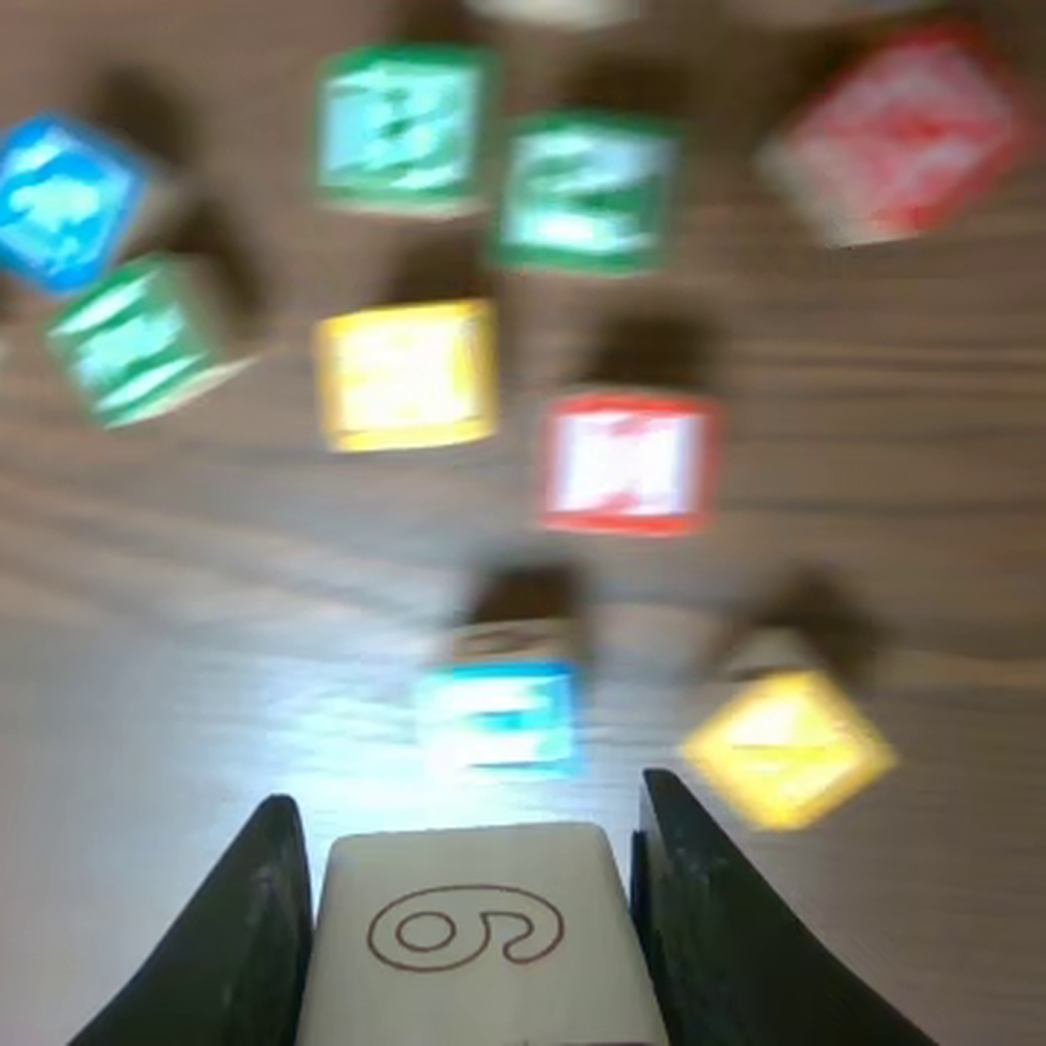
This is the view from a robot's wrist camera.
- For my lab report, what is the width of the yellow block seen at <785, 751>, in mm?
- Probably around 36 millimeters.
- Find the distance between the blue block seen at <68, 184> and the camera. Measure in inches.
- I'd say 8 inches.
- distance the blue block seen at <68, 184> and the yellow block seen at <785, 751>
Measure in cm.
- roughly 21 centimeters
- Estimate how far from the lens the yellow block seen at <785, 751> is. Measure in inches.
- About 9 inches from the camera.
